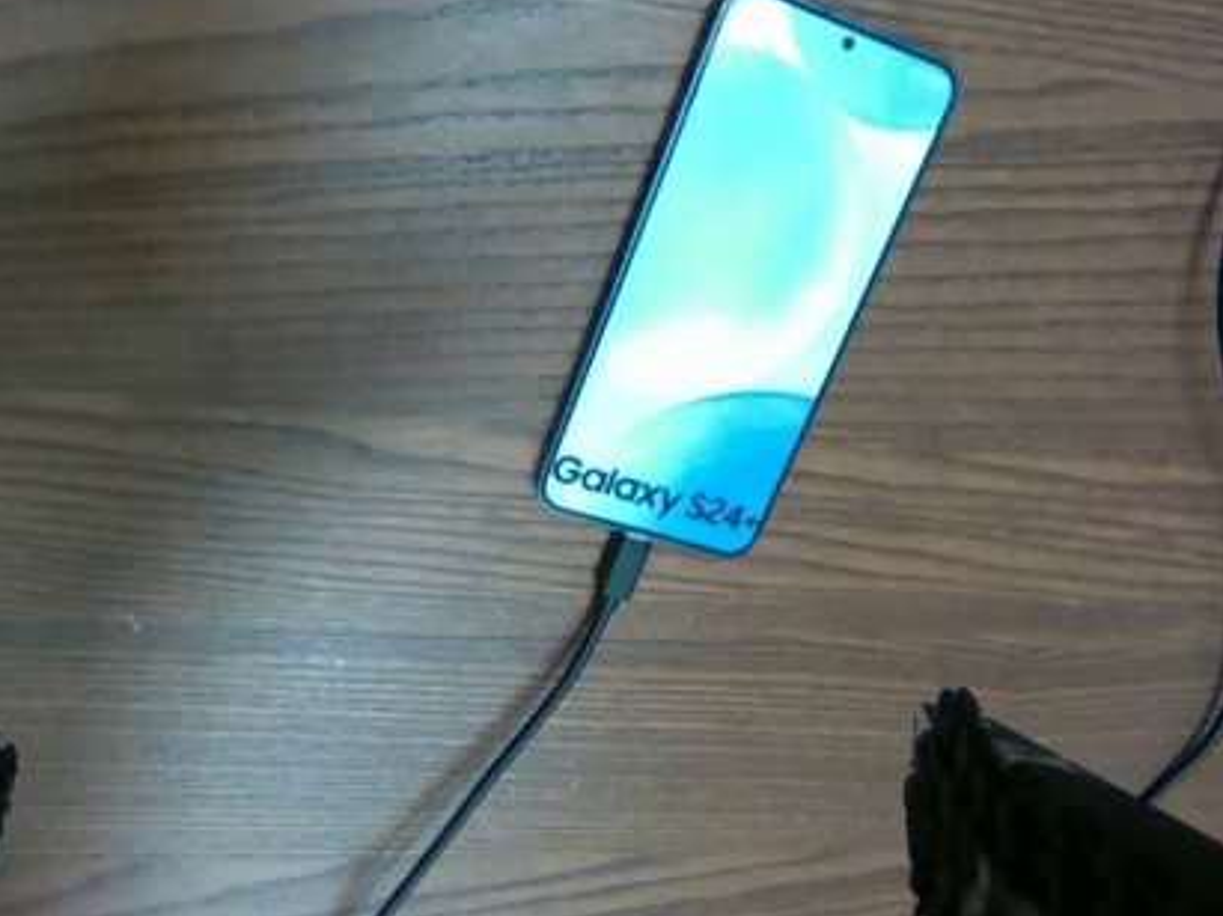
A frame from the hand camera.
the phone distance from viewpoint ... 27.4 centimetres.
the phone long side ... 16.1 centimetres.
